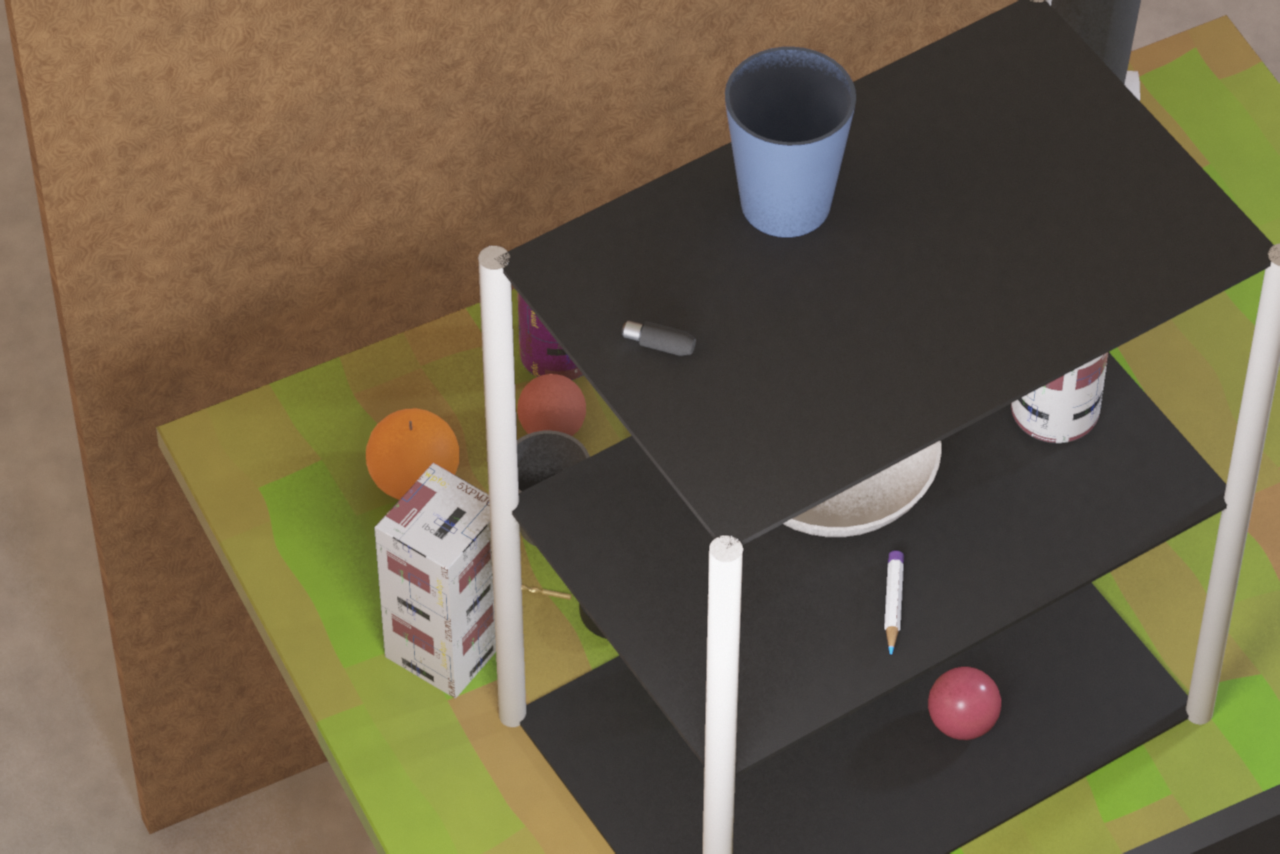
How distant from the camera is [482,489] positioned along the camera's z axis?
11.987 ft

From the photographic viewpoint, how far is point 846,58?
410.4 centimetres

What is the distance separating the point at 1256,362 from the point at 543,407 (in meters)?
0.713

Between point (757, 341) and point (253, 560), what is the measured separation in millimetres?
731

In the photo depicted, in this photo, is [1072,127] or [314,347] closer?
[1072,127]

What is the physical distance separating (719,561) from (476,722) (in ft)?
2.138

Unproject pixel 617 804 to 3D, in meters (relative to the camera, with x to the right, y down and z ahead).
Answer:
(-0.018, 0.294, 3.466)

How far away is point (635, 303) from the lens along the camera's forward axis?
303.7 centimetres

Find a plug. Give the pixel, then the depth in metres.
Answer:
[660, 337], 3.000 metres

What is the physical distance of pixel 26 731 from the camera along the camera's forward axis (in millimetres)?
4617

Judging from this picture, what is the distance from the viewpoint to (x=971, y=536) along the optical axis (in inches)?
128.74

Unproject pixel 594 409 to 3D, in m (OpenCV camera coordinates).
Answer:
(-0.038, -0.015, 3.703)

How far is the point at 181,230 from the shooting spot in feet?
12.614

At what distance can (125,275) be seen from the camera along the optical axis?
3.855 meters

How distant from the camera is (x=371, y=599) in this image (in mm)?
3588

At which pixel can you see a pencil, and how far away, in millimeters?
(894, 597), 3225 millimeters

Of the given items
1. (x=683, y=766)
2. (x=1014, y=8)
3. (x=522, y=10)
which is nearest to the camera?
(x=1014, y=8)

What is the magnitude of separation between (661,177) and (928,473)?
0.324 metres

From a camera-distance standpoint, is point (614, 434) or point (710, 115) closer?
point (614, 434)
